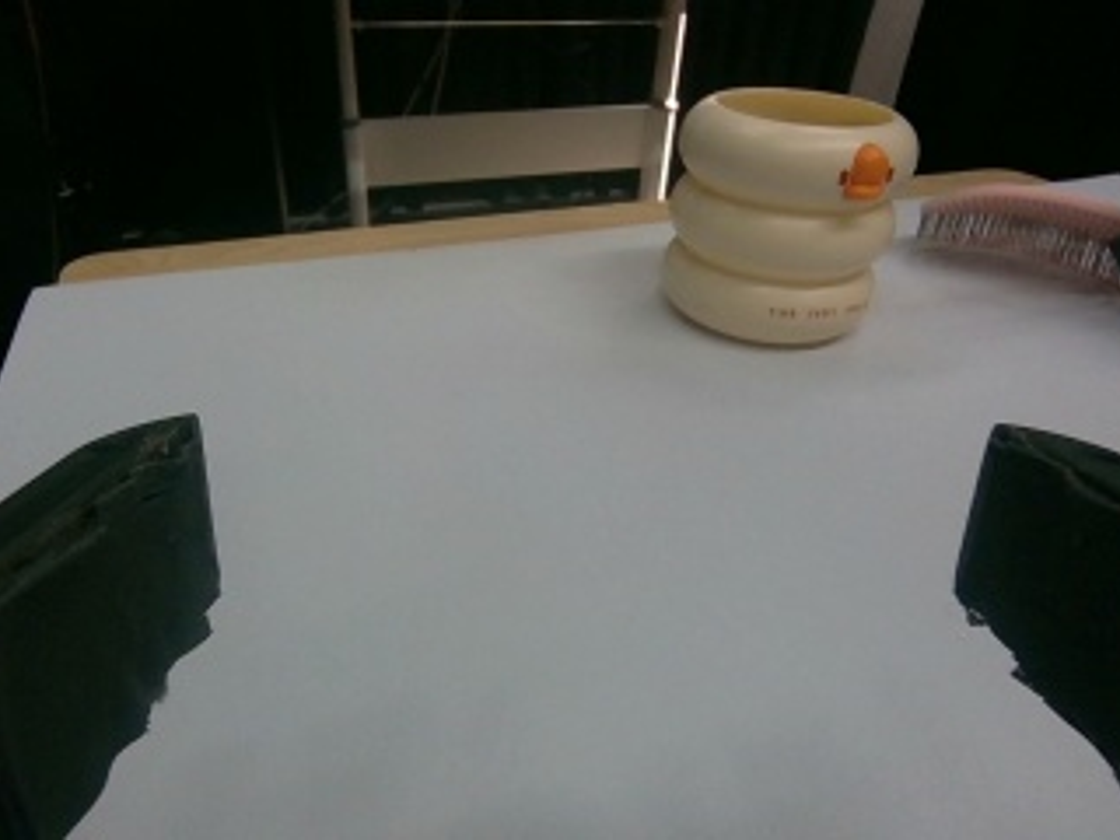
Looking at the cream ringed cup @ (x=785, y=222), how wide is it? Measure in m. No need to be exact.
0.10 m

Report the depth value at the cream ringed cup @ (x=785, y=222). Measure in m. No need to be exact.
0.32 m

